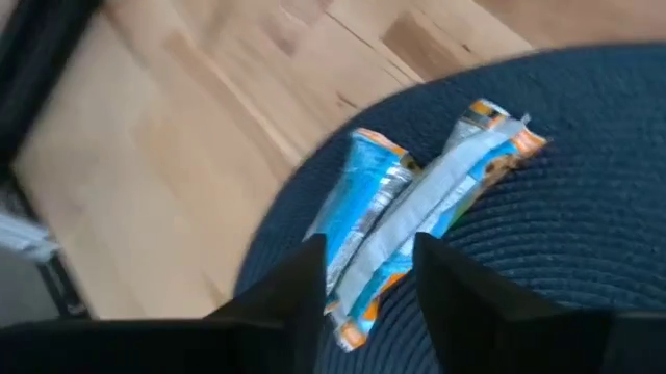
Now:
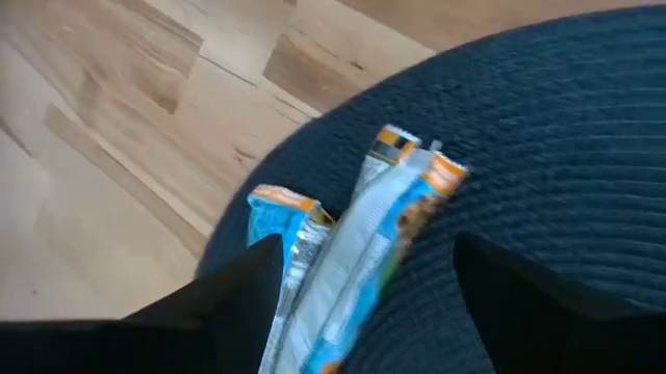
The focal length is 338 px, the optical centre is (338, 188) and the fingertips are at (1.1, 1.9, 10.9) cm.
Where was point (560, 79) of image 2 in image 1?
[634, 87]
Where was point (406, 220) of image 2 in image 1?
[493, 169]
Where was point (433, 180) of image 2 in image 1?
[518, 144]
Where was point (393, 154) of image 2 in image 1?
[485, 121]
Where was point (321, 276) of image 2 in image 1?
[407, 204]
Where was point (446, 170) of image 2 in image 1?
[529, 140]
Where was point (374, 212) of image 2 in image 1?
[466, 159]
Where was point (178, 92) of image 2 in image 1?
[299, 40]
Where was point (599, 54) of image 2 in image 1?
out of view
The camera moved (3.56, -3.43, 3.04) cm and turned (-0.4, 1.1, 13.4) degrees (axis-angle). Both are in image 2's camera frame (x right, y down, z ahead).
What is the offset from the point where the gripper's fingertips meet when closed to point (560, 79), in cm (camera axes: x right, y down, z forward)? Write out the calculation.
Match in image 1: (634, 87)
Lens distortion: small
With the camera's turn undone = (634, 87) rotated by (0.4, -1.1, -13.4) degrees = (592, 22)
Shift in y = 22 − 79 = -57 px
Pixels from centre = 22 − 188 = -166 px
Depth = (focal length × move down − pixels from centre × move ahead) ÷ shift = (338 × (-3.43) − (-166) × 3.04) ÷ (-57) = (-1159.34 − (-504.64)) ÷ (-57) = -654.7 ÷ (-57) = 11.5 cm
Right of the camera = (x − centre x) × depth ÷ focal length = (560 − 338) × 11.5 ÷ 338 = 7.6 cm
Down from the camera = (y − centre y) × depth ÷ focal length = (79 − 188) × 11.5 ÷ 338 = -3.7 cm
Offset = (right, down, depth) − fingertips = (7.6, -3.7, 11.5) − (1.1, 1.9, 10.9) = (6.5, -5.6, 0.6) cm
Would the fingertips close on that exact spot? no
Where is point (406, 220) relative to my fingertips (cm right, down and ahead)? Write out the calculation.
Match in image 1: (493, 169)
Lens distortion: small
With the camera's turn undone = (493, 169) rotated by (0.4, -1.1, -13.4) degrees = (477, 132)
Shift in y = 132 − 220 = -88 px
Pixels from centre = 132 − 188 = -56 px
Depth = (focal length × move down − pixels from centre × move ahead) ÷ shift = (338 × (-3.43) − (-56) × 3.04) ÷ (-88) = (-1159.34 − (-170.24)) ÷ (-88) = -989.1 ÷ (-88) = 11.2 cm
Right of the camera = (x − centre x) × depth ÷ focal length = (406 − 338) × 11.2 ÷ 338 = 2.3 cm
Down from the camera = (y − centre y) × depth ÷ focal length = (220 − 188) × 11.2 ÷ 338 = 1.1 cm
Offset = (right, down, depth) − fingertips = (2.3, 1.1, 11.2) − (1.1, 1.9, 10.9) = (1.2, -0.8, 0.3) cm
Would the fingertips close on that exact spot? maybe
